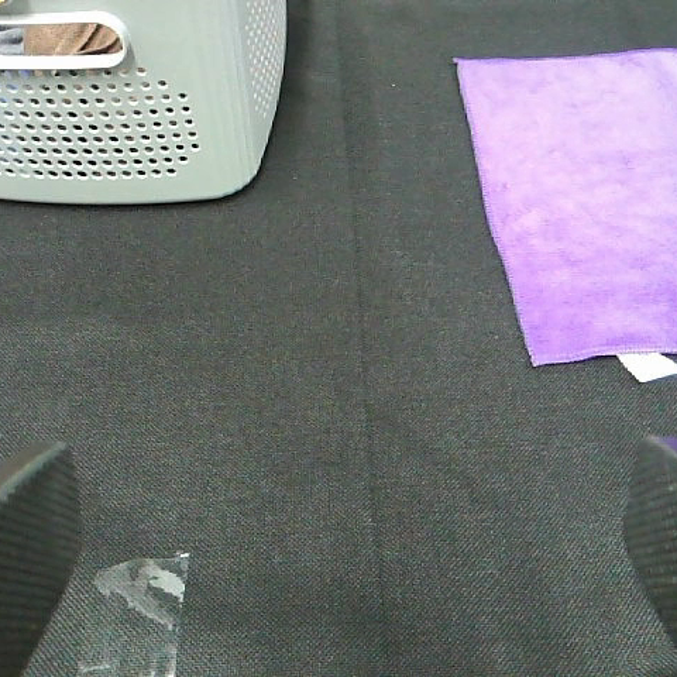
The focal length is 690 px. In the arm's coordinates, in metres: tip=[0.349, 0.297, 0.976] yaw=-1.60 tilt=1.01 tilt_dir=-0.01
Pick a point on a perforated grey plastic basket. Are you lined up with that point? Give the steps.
Perforated grey plastic basket: at (102, 112)
Going straight down, the gripper lands: below the image
Error right in the image ≈ -0.163 m
Error up in the image ≈ 0.328 m
Image right, in the arm's axes = (cos(yaw), sin(yaw)) = (cos(-1.60), sin(-1.60)) = (-0.029, -1.000)
Image up, in the arm's axes = (-sin(yaw), cos(yaw)) = (1.000, -0.029)
Move = error right × image right + error up × image up = -0.163 × (-0.029, -1.000) + 0.328 × (1.000, -0.029) = (0.333, 0.153) m
New position = tip + move = (0.349, 0.297) + (0.333, 0.153) = (0.682, 0.450) m
Distance to move = √(0.333² + 0.153²) = 0.366 m
Lined up (within 0.02 m)? 0.366 ≥ 0.02, so no
